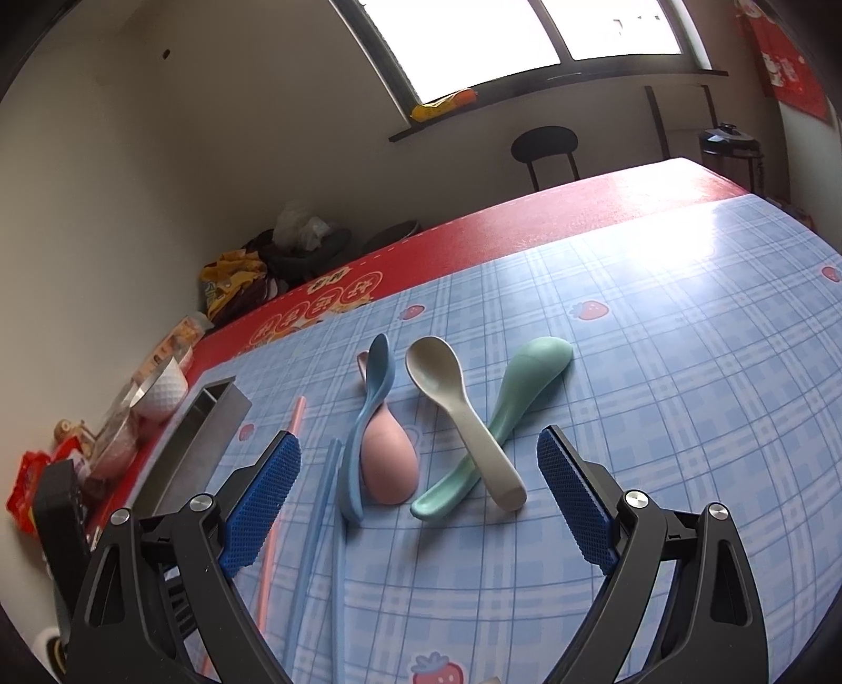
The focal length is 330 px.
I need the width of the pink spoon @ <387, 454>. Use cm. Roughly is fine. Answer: 3cm wide.
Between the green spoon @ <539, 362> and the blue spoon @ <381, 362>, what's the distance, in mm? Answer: Looks like 116mm.
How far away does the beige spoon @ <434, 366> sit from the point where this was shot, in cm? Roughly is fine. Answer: It's 23cm away.
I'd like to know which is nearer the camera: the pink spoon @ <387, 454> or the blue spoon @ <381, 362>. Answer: The pink spoon is the nearer one.
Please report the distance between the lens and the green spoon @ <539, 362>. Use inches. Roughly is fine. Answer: Roughly 7in from the viewpoint.
